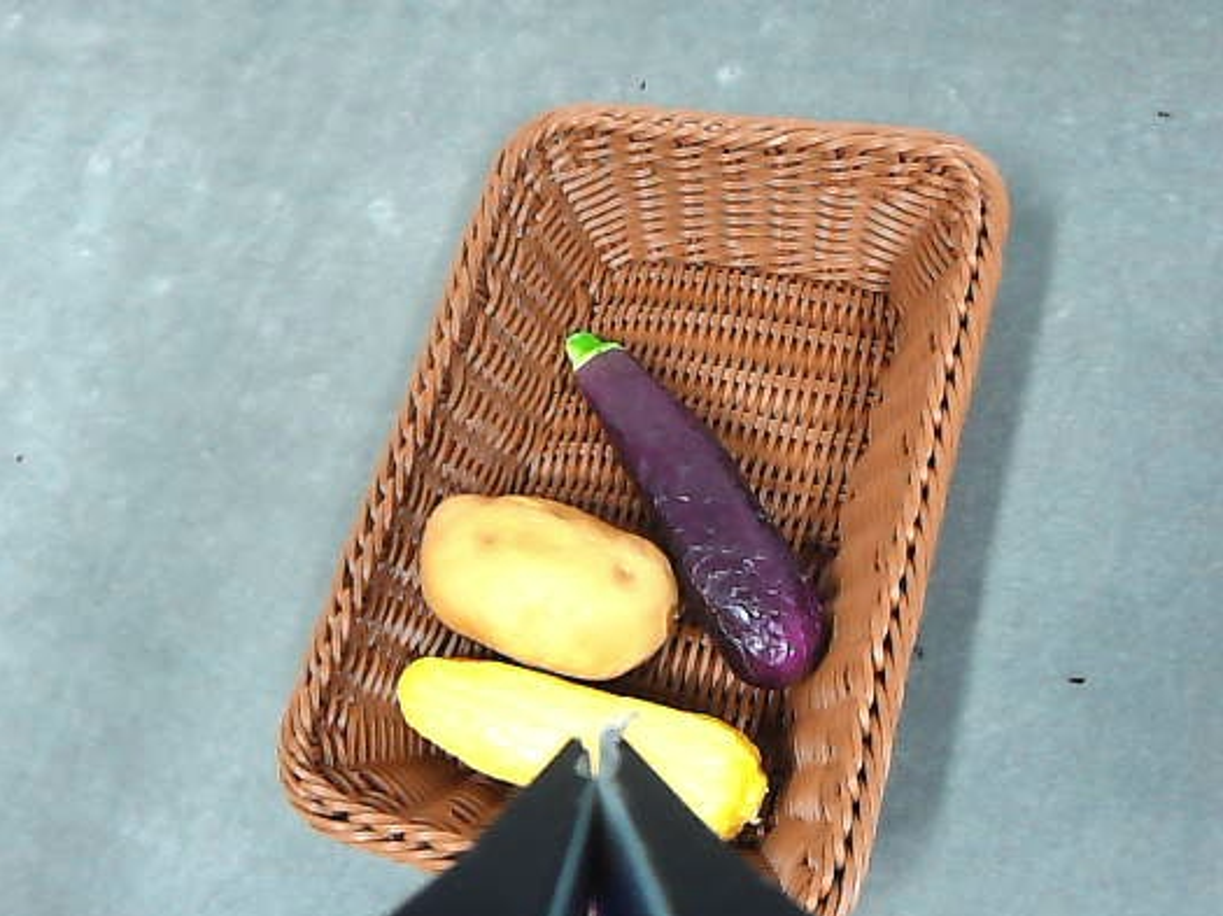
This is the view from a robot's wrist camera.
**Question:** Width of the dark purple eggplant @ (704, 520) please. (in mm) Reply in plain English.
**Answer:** The physical width of the dark purple eggplant @ (704, 520) comes out to 34 mm.

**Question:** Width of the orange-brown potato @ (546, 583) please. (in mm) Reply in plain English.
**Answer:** The physical width of the orange-brown potato @ (546, 583) comes out to 55 mm.

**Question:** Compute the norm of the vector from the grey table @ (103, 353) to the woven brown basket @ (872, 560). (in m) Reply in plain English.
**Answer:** The distance of the grey table @ (103, 353) from the woven brown basket @ (872, 560) is about 0.369 m.

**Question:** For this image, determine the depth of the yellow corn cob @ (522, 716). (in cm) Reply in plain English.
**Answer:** From the lens, the yellow corn cob @ (522, 716) is about 34.8 cm away.

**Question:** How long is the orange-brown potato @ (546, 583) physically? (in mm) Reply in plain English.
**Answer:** End to end, the orange-brown potato @ (546, 583) spans about 91 mm.

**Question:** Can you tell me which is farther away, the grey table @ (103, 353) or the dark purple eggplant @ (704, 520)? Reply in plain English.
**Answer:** Of the two, the grey table @ (103, 353) and the dark purple eggplant @ (704, 520), the farther is the grey table.

